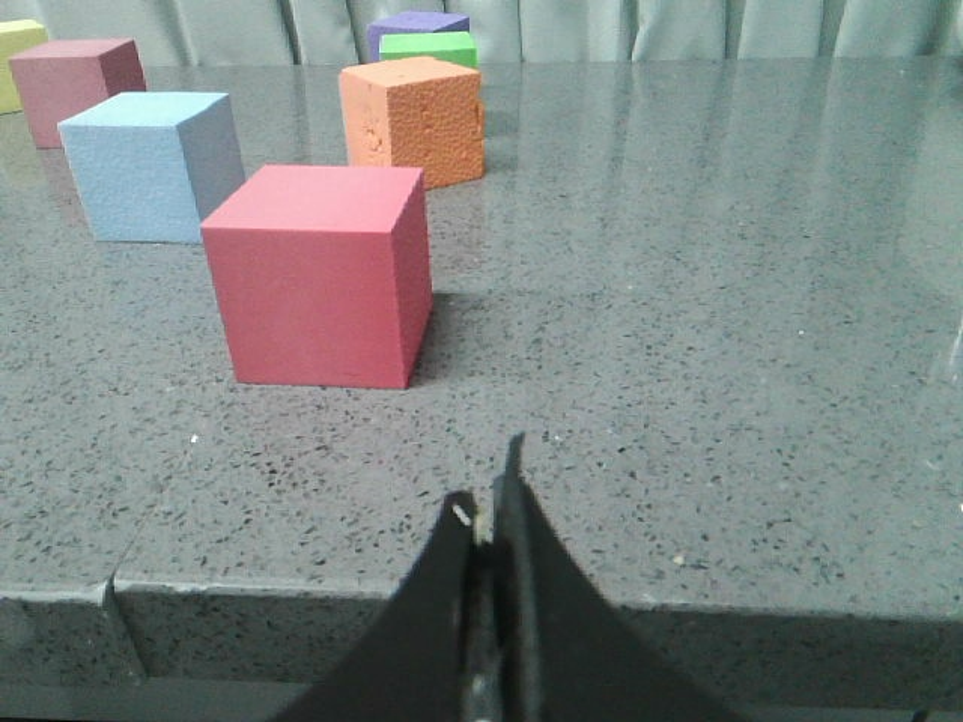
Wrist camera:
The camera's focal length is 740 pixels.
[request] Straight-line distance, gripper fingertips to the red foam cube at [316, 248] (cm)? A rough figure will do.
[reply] 14
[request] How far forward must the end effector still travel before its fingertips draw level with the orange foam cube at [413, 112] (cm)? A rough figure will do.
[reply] 32
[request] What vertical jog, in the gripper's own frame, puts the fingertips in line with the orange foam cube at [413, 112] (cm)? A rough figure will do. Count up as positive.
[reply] 5
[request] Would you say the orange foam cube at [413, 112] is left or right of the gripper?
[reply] left
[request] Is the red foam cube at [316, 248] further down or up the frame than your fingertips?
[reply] up
